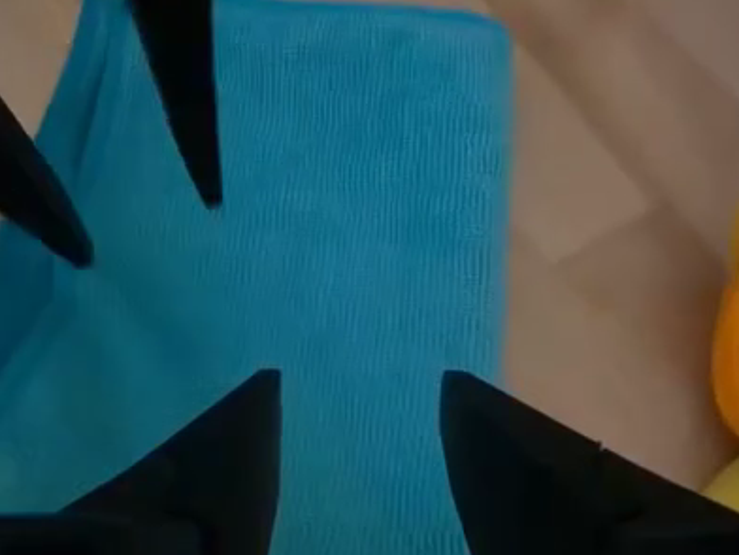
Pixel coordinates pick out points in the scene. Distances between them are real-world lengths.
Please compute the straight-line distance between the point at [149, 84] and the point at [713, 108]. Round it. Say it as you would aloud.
twenty centimetres
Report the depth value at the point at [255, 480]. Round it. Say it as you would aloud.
eight centimetres
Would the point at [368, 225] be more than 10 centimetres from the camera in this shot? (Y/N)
Y
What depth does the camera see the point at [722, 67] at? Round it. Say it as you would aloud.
twenty-three centimetres
